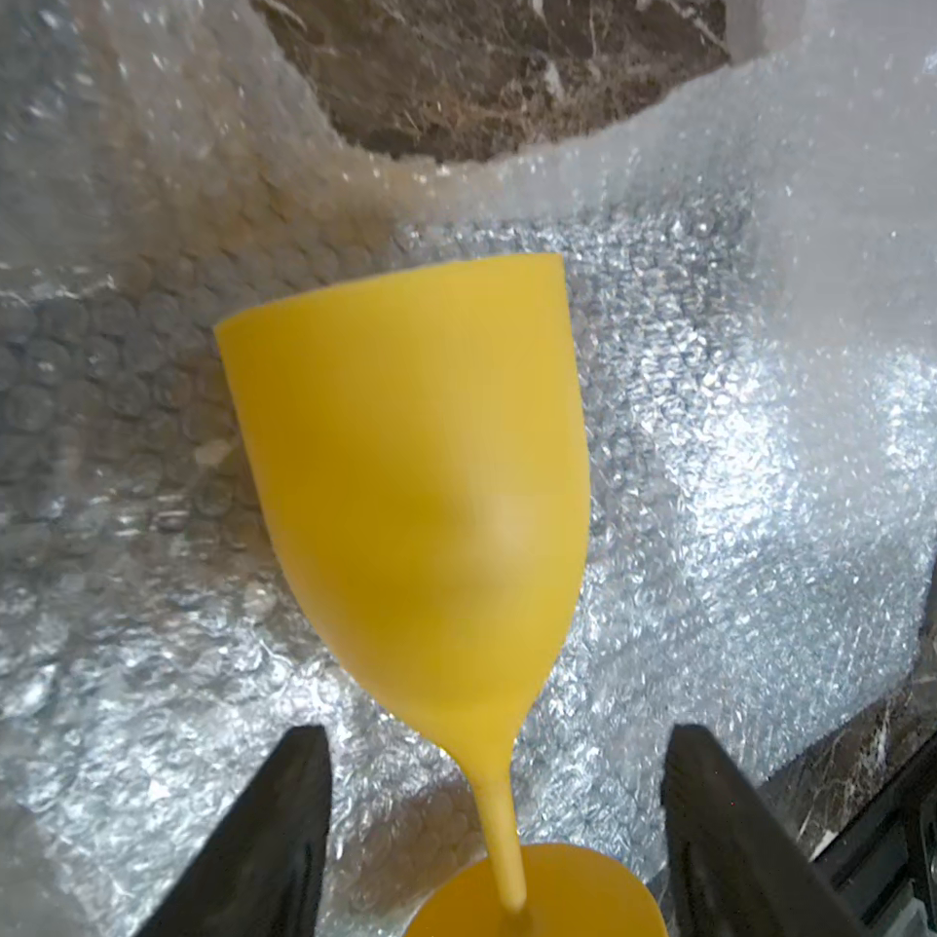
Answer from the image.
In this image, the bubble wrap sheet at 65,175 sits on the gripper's left.
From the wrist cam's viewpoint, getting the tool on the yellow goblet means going up.
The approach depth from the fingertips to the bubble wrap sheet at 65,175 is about 10.3 cm.
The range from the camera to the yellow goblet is 12.0 cm.
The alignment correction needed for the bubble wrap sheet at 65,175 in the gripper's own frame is 10.5 cm left and 6.0 cm up.
